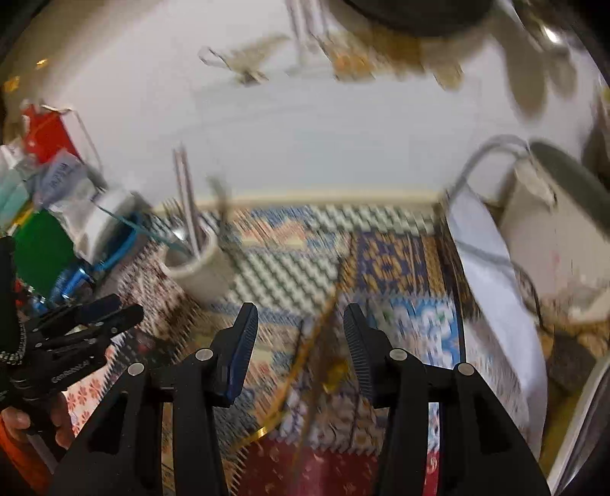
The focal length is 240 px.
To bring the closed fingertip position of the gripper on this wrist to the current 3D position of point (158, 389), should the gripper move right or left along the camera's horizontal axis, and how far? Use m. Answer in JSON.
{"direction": "left", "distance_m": 0.050}

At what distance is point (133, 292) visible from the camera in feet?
1.291

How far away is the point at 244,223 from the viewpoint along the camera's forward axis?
0.446m

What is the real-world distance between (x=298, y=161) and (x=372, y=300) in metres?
0.249

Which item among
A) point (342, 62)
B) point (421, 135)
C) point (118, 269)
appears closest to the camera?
point (342, 62)

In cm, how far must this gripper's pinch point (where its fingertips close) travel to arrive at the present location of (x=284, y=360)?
18.0

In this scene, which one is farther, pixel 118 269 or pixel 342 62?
pixel 118 269

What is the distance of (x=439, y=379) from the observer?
0.064 metres

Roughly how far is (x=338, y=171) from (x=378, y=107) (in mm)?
130

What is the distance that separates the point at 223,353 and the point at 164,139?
0.439 meters

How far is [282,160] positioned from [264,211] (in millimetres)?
107

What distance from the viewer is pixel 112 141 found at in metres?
0.357

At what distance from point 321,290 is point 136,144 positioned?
46.4 cm

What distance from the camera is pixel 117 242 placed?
1.427ft

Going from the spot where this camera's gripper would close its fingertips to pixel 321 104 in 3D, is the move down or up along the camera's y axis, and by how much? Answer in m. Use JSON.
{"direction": "up", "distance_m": 0.249}

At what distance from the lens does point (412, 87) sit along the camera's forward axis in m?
0.239

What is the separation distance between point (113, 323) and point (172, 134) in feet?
1.169

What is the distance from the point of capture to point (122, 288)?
40.6 centimetres

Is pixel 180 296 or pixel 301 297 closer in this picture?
pixel 301 297

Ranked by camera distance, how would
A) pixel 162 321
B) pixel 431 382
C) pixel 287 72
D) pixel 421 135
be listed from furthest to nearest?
pixel 162 321
pixel 421 135
pixel 287 72
pixel 431 382

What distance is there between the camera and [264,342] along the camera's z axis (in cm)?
29.7

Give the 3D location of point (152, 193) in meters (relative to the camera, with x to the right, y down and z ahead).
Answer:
(-0.347, -0.140, 0.472)

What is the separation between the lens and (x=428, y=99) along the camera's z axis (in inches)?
9.68

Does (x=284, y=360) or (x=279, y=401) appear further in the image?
(x=284, y=360)

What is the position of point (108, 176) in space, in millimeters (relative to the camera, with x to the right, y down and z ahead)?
(-487, -194, 437)

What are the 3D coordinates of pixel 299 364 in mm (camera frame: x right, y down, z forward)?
(2, 140, 270)

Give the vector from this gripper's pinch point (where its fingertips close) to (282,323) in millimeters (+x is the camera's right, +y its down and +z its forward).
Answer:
(-23, 60, 182)
